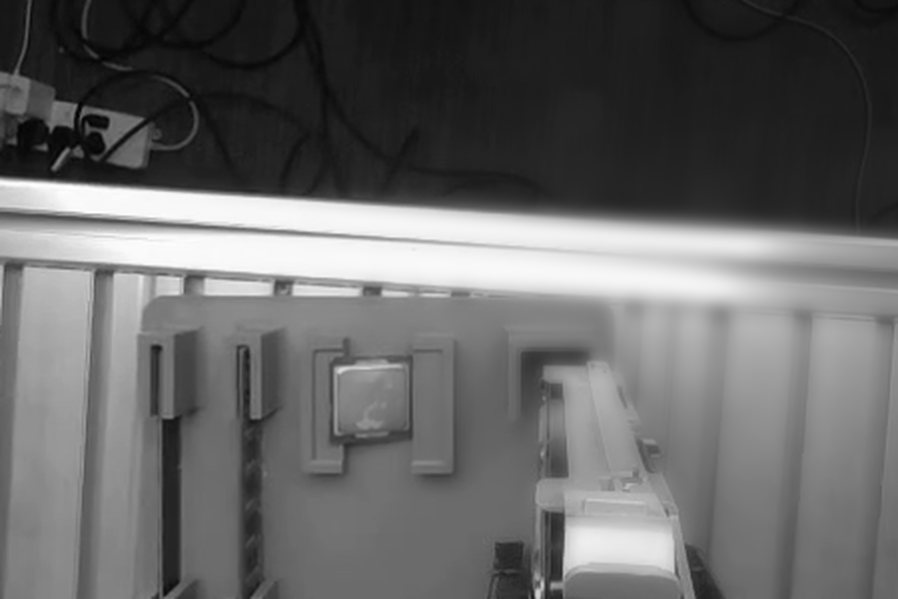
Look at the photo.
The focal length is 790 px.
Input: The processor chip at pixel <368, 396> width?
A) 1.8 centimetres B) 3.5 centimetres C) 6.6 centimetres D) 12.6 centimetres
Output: B) 3.5 centimetres
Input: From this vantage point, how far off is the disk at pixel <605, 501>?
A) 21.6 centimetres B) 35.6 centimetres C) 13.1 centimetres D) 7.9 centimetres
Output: C) 13.1 centimetres
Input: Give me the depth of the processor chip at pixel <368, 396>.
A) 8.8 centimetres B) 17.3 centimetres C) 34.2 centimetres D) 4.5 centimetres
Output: C) 34.2 centimetres
